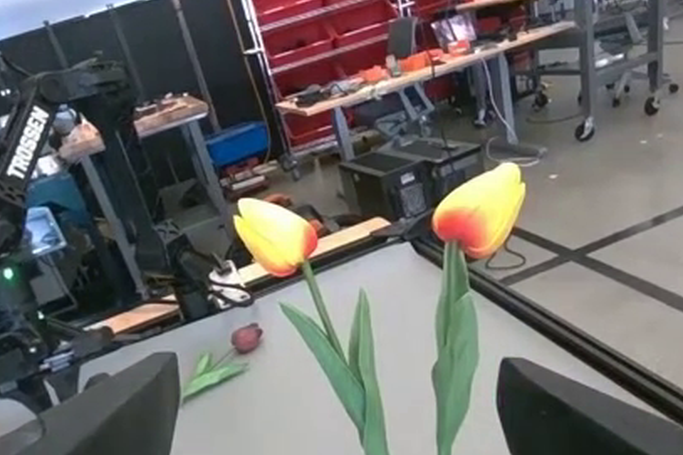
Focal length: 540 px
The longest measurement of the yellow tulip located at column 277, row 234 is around 4.7 cm.
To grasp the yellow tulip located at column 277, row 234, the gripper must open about 3.0 cm.
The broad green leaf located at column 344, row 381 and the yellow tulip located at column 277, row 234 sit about 8.6 cm from each other.
